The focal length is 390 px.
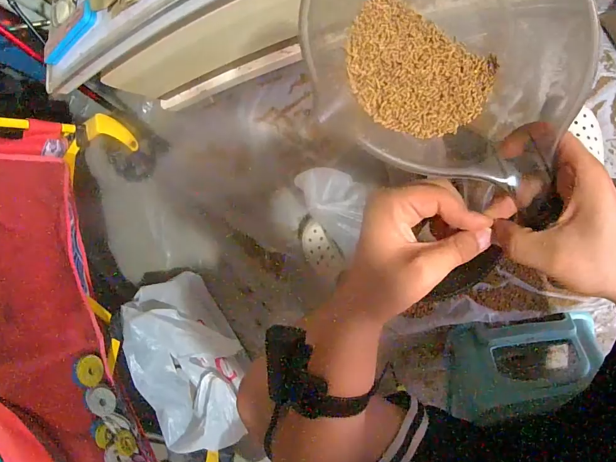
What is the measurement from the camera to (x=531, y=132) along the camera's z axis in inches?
8.12

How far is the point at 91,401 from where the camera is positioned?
0.632 meters

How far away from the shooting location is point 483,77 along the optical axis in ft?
0.809

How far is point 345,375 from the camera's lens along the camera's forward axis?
0.269 meters

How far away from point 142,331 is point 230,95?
612 millimetres

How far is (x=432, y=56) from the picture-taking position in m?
0.245

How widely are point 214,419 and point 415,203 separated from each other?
2.418 feet

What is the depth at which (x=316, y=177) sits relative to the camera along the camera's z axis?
66.0 centimetres

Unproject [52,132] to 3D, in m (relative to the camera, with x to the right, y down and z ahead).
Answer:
(-0.608, -0.218, 0.736)

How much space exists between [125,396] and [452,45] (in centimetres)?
93.2

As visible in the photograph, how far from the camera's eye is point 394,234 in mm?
240

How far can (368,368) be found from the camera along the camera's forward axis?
0.916 feet

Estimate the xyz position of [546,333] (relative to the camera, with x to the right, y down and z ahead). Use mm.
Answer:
(438, 199, 600)

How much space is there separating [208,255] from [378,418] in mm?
679

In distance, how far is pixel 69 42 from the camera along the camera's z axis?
1.650 feet

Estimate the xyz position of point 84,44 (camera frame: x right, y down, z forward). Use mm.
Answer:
(-379, -296, 502)
